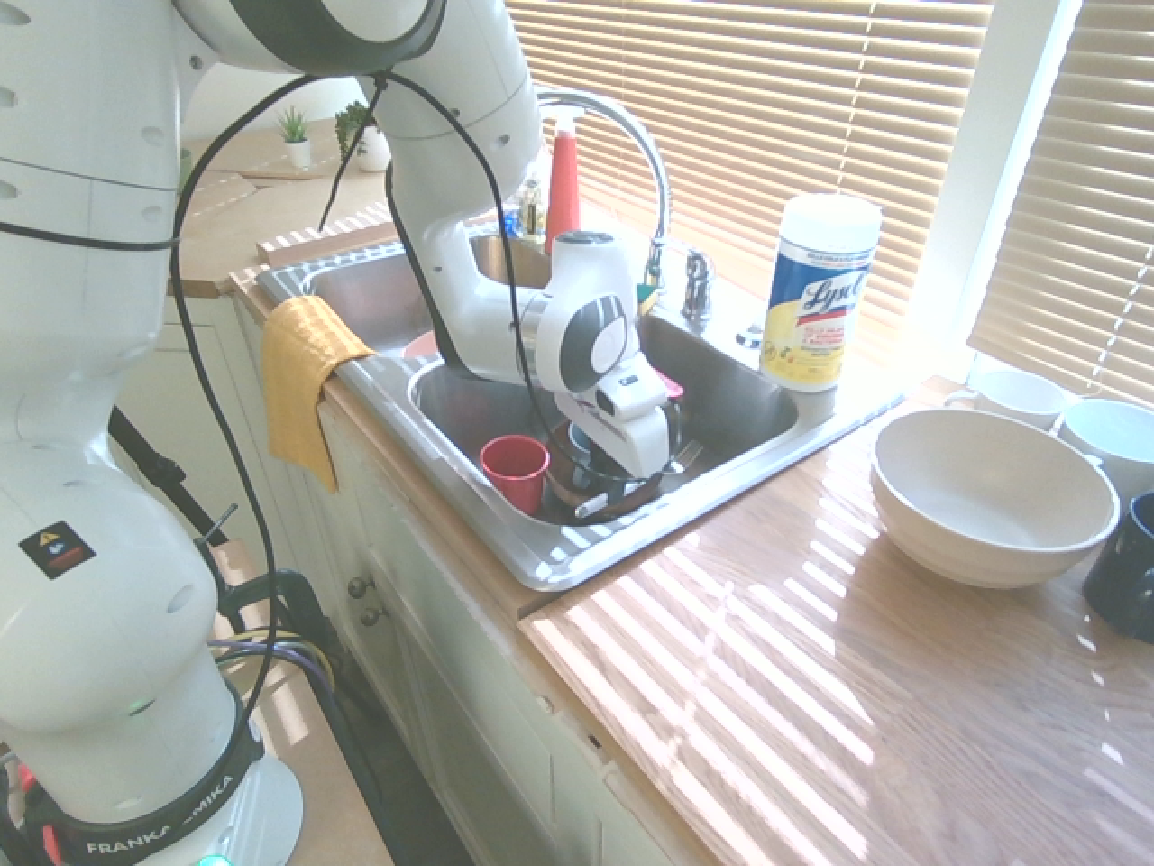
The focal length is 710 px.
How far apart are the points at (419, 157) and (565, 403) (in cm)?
44.1
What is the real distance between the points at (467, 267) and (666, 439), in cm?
27.1
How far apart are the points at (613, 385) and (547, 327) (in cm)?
13.0
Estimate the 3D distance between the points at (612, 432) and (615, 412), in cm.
6.5
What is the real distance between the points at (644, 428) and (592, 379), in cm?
10.7
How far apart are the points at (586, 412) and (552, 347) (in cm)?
20.4
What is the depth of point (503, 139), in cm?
46.8
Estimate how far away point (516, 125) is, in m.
0.468
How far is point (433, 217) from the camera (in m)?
0.539
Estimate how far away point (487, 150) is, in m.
0.468
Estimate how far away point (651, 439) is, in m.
0.748
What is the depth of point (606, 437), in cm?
80.8
